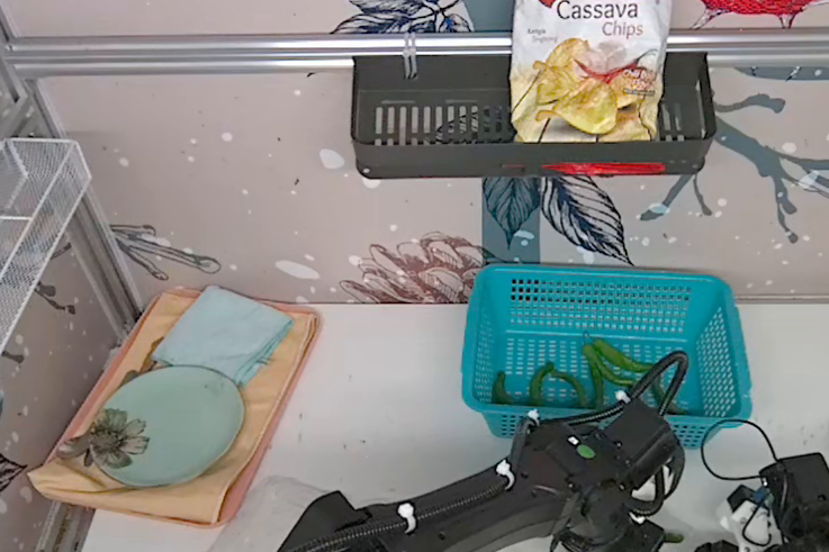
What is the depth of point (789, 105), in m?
1.029
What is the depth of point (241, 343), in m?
1.163
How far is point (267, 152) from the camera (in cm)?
107.8
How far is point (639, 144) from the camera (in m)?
0.888
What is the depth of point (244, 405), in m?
1.093
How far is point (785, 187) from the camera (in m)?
1.128
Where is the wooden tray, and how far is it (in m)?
(183, 404), 1.090 m
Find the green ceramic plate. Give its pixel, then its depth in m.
(169, 426), 1.076 m
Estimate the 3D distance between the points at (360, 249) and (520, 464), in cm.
65.0
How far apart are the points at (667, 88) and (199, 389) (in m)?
0.711
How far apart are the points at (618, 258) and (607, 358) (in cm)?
16.5
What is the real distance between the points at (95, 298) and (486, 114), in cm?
62.6
